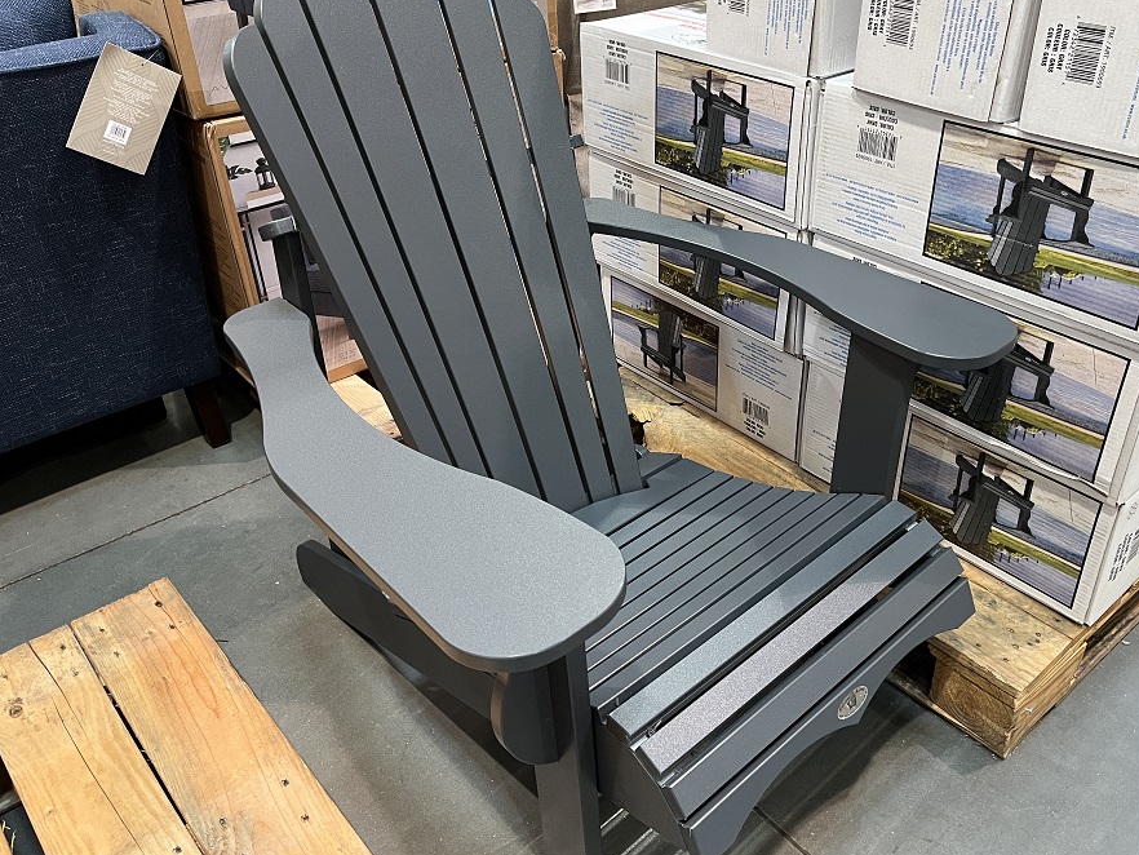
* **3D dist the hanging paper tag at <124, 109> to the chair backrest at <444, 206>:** 2.3 ft
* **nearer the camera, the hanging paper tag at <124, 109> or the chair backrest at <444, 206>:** the chair backrest
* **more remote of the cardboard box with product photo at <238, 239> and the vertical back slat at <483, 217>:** the cardboard box with product photo
